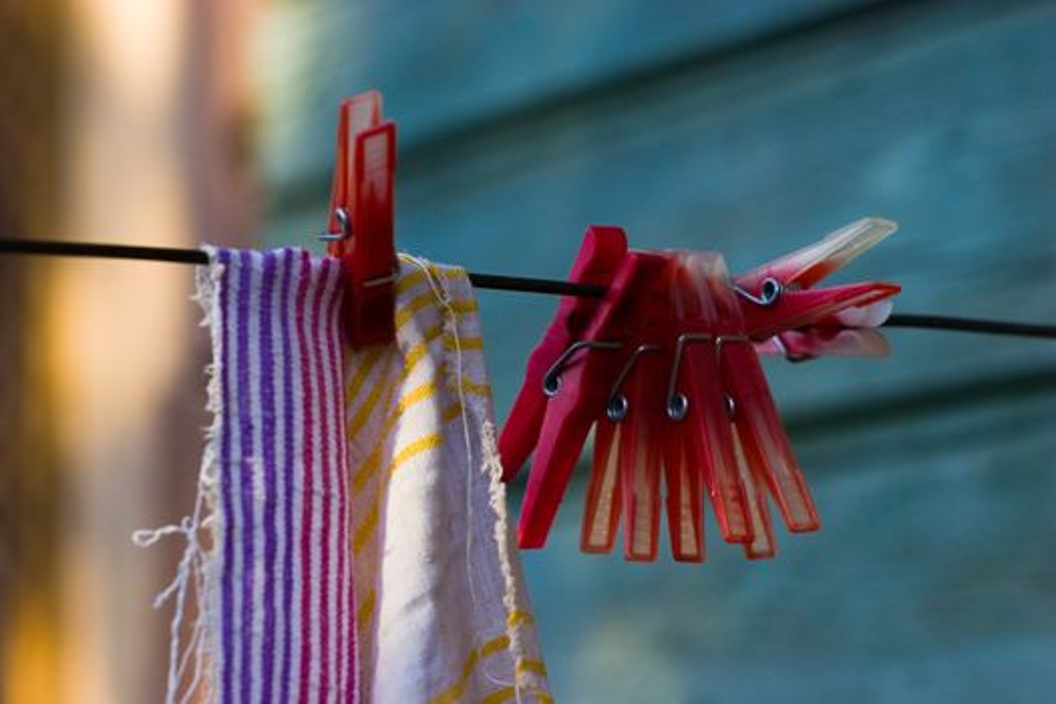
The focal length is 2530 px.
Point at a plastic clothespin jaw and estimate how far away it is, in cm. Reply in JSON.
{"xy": [582, 393], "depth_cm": 61.9}
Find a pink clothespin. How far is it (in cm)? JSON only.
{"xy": [365, 218], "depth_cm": 58.8}
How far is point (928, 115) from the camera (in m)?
0.811
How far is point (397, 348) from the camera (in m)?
0.608
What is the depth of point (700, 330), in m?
0.628
